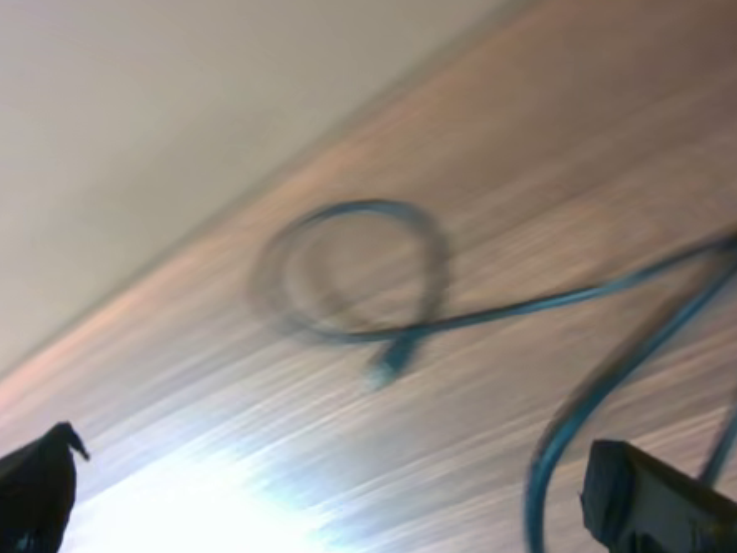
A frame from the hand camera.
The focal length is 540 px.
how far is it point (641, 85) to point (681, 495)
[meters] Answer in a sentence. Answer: A string stretched from point (641, 85) to point (681, 495) would measure 0.270 m.
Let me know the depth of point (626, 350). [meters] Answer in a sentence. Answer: The photo places point (626, 350) at a depth of 0.260 m.
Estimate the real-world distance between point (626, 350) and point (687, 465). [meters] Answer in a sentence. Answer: Point (626, 350) and point (687, 465) are 0.053 m apart.
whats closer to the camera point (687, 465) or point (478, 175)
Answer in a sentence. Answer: Weighing point (687, 465) against point (478, 175) for camera distance, the nearer is point (687, 465).
